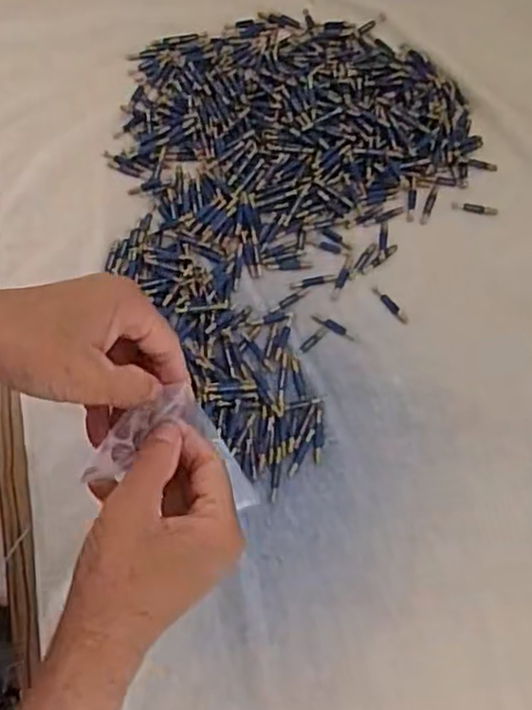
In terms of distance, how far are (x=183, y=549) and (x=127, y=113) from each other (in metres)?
0.418

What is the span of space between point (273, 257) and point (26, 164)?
0.752 feet

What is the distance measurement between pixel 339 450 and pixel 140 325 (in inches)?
10.54

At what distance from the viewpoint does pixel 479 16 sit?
2.250ft

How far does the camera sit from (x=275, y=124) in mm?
621

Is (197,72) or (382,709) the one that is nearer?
(382,709)

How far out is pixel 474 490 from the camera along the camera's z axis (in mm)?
591

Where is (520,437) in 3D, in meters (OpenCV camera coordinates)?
(0.198, 0.061, 0.603)

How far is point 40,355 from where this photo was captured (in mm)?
324

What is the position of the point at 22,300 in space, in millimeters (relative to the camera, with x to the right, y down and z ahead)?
(-117, -27, 332)

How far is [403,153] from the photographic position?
2.099ft

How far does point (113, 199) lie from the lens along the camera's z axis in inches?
23.53

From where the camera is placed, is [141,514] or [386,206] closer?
[141,514]

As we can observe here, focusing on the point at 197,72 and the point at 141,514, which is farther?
the point at 197,72

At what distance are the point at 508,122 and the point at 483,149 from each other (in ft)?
0.136

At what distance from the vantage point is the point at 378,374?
0.599 meters

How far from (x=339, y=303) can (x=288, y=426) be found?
0.113m

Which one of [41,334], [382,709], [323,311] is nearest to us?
[41,334]

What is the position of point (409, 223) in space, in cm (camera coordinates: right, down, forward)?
(12.4, -11.9, 63.9)

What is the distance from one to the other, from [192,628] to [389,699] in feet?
0.479

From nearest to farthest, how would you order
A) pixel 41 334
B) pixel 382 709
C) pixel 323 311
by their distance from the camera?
1. pixel 41 334
2. pixel 382 709
3. pixel 323 311

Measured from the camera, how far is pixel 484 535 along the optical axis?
584 millimetres

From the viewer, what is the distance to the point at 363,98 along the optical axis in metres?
0.636
